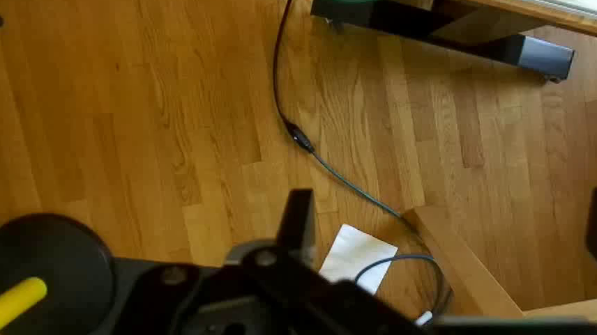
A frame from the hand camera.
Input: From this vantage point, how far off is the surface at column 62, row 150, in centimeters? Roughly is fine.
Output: 137 centimeters.
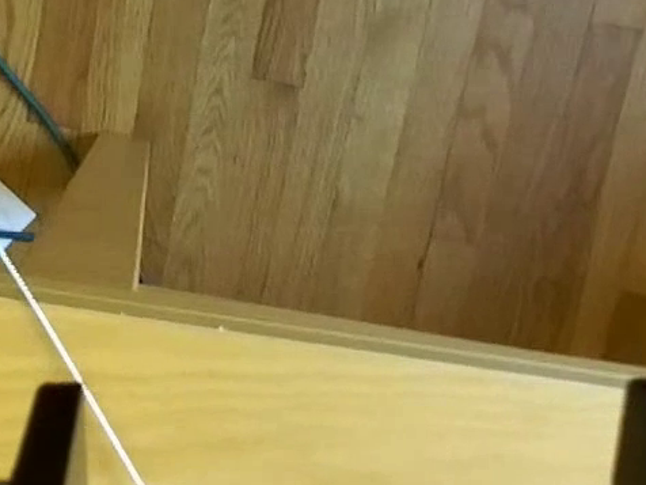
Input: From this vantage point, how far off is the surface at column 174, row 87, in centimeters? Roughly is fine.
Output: 111 centimeters.
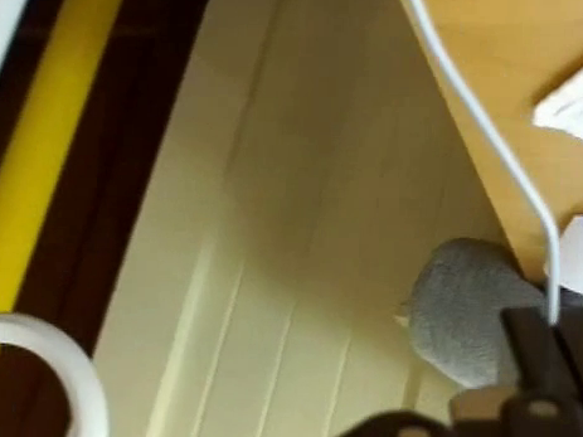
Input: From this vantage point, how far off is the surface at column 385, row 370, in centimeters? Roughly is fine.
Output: 111 centimeters.
